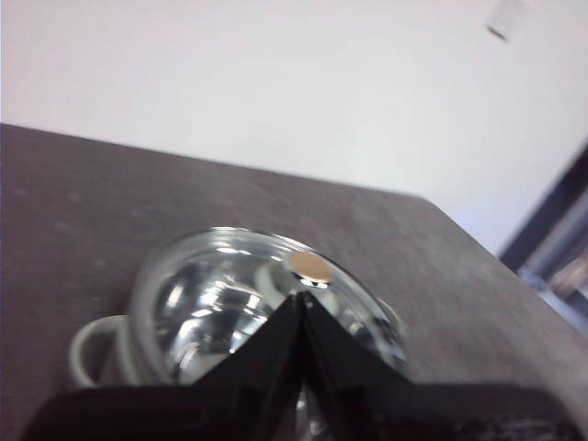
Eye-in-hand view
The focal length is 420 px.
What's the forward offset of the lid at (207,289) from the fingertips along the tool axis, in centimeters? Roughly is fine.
About 24 cm.

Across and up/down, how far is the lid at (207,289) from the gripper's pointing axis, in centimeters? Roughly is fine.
The gripper should go 9 cm to the left and 13 cm down.

